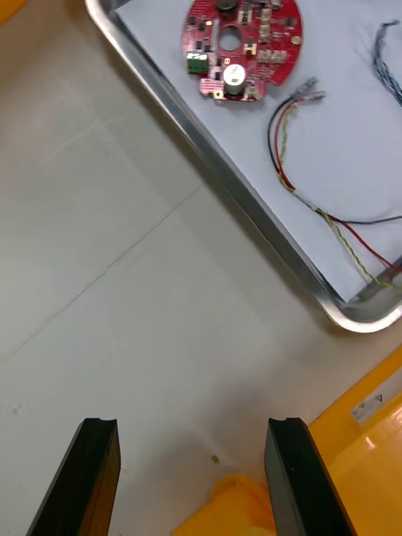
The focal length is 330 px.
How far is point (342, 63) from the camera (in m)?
0.263
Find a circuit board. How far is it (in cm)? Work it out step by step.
Position in the image: (270, 42)
Edges: (182, 50), (300, 50)
Size in pixels = 300 − 182 = 118 px
True size ≈ 8.9 cm
Distance = focal length × true size ÷ size in pixels = 330 × 8.9 ÷ 118 = 24.9 cm
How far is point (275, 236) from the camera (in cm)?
26.5
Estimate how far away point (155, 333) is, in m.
0.278
